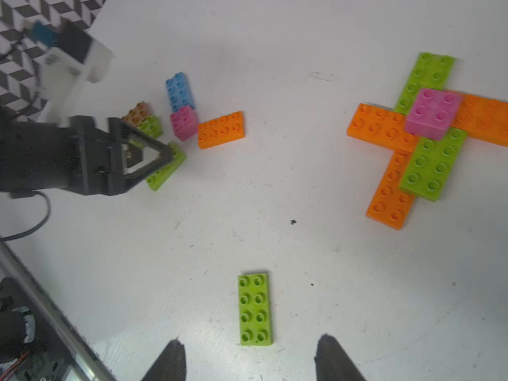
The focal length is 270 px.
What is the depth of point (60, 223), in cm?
40.8
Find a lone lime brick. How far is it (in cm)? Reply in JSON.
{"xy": [255, 309], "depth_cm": 26.2}
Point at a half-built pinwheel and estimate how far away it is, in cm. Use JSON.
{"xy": [433, 113], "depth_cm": 23.2}
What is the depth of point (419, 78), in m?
0.259
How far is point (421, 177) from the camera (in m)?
0.236
